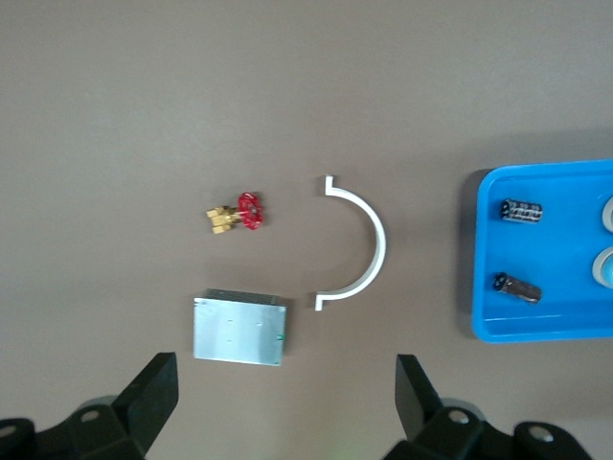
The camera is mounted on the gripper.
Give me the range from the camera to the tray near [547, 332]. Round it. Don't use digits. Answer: Fifty-four centimetres.
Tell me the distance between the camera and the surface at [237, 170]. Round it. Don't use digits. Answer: Fifty-two centimetres.
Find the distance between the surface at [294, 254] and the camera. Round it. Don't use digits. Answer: Fifty-five centimetres.
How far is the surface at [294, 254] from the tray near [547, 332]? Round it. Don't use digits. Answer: Thirty-nine centimetres.
